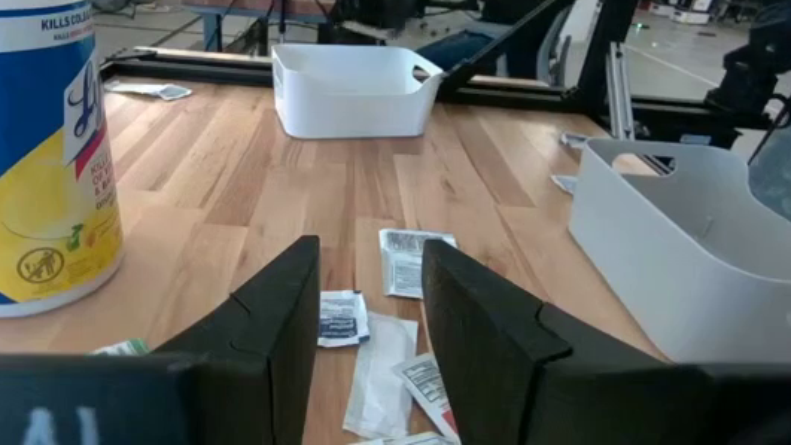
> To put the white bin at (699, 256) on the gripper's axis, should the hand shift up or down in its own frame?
down
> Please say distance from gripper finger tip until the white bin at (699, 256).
0.254 metres
